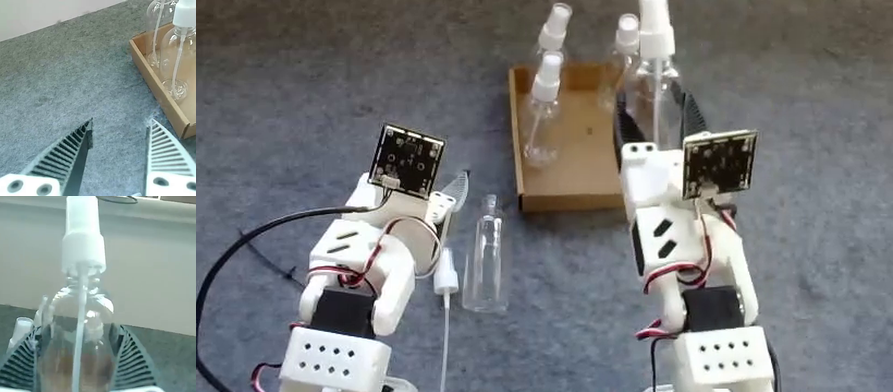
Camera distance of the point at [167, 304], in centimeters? Roughly 44.2 cm from the viewpoint.
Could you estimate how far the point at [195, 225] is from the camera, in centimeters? The depth is 37.1 cm.
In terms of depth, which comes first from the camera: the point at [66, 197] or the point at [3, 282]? The closer one is the point at [66, 197].
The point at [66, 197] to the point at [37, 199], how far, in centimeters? About 5.9 cm, straight-line.
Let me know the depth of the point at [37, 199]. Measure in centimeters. The point at [37, 199] sits about 37.1 cm away.
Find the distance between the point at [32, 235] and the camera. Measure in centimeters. Estimated at 41.2 cm.
